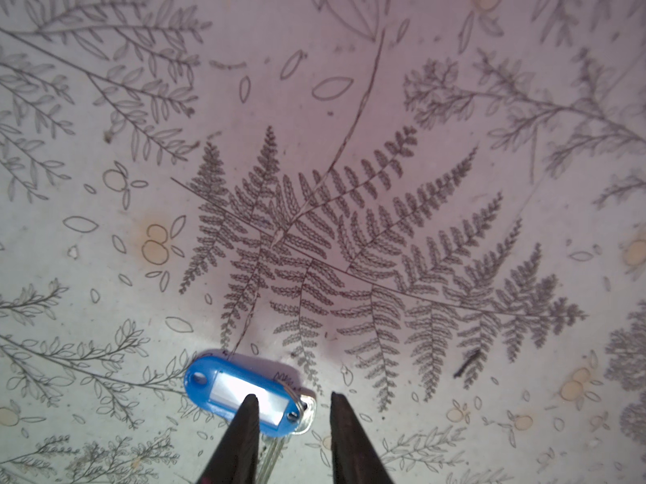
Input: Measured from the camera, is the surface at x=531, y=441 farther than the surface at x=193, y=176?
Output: Yes.
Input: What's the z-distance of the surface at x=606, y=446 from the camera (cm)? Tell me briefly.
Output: Along the camera's viewing axis, the surface at x=606, y=446 is 14.3 cm out.
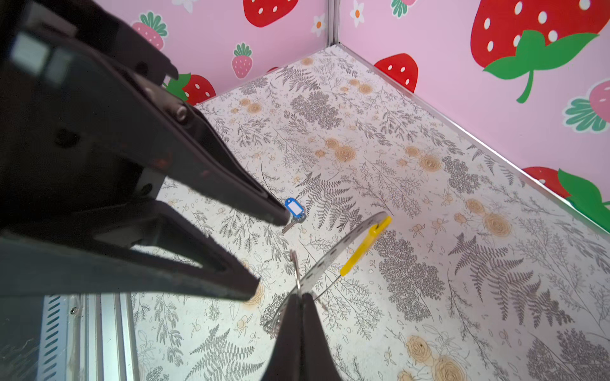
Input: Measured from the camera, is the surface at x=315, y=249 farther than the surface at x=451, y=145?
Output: No.
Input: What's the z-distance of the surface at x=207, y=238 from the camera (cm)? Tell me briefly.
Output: Along the camera's viewing axis, the surface at x=207, y=238 is 10.3 cm out.
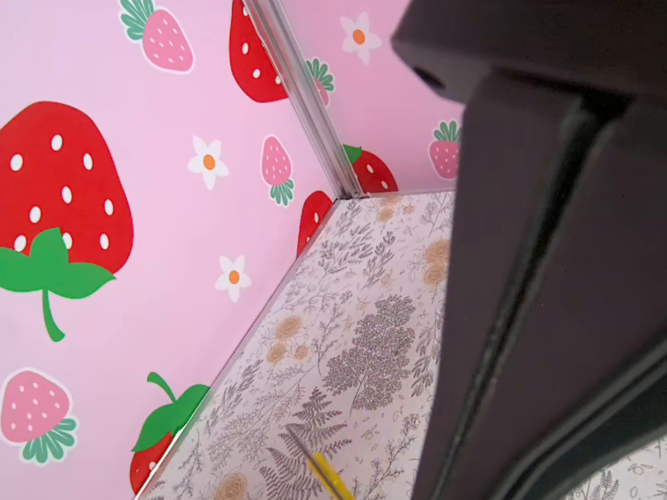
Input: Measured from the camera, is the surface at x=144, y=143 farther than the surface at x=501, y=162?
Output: Yes.
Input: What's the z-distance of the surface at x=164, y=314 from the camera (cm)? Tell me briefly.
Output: Along the camera's viewing axis, the surface at x=164, y=314 is 59.8 cm out.
